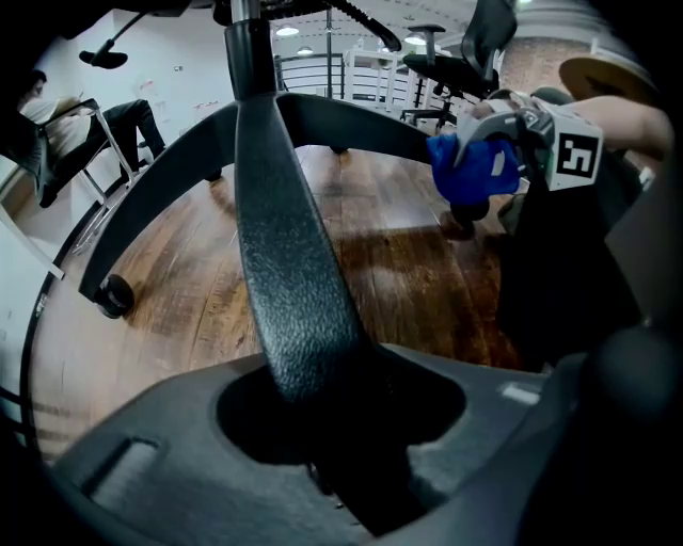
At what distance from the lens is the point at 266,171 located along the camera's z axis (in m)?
0.084

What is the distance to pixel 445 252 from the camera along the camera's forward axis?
206mm

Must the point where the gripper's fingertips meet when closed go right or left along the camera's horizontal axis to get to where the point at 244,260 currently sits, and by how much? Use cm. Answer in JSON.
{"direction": "left", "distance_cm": 3.7}

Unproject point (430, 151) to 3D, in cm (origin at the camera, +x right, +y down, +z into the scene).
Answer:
(11.5, -14.7, 16.0)

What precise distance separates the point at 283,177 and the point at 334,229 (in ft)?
0.478

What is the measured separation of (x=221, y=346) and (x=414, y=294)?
21.8 centimetres

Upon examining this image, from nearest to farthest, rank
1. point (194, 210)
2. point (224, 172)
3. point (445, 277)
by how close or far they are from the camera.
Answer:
point (445, 277) → point (194, 210) → point (224, 172)

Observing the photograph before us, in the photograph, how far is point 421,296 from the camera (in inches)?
6.69

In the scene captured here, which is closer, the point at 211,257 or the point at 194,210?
the point at 211,257

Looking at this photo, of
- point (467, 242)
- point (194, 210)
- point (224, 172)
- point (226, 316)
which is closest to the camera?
point (226, 316)

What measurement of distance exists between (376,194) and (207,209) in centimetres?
33.9

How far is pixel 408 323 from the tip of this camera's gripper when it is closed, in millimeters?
78

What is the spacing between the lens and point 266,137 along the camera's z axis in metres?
0.094

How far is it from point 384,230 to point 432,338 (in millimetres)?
155

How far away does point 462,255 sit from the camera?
0.204 meters

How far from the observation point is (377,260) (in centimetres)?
19.7

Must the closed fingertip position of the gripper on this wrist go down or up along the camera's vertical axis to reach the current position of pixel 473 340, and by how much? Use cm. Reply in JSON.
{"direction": "down", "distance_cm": 2.7}

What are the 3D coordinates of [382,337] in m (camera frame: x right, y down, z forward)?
(0.042, 0.067, 0.146)

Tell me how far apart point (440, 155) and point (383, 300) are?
187 millimetres

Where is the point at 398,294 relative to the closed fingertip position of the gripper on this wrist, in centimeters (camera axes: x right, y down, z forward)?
(5.9, -2.4, 6.2)

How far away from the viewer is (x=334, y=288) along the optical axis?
0.156 ft

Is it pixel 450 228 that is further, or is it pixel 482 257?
pixel 450 228

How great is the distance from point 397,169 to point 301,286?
0.425m

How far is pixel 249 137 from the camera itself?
0.308 ft

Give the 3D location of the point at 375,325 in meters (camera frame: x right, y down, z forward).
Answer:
(0.036, 0.058, 0.154)

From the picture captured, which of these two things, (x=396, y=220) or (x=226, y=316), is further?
(x=396, y=220)

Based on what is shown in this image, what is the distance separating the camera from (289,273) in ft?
0.153
